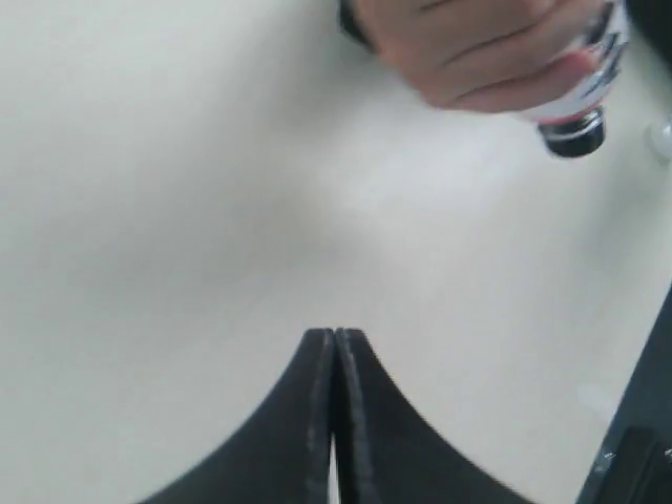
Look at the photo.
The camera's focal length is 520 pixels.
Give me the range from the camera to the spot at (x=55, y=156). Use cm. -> 26.9 cm
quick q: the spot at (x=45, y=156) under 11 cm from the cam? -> No
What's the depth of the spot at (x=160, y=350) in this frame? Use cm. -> 27.1 cm
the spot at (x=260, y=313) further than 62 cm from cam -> No
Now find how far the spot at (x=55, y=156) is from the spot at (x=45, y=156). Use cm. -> 0.4 cm
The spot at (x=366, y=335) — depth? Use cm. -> 32.2 cm
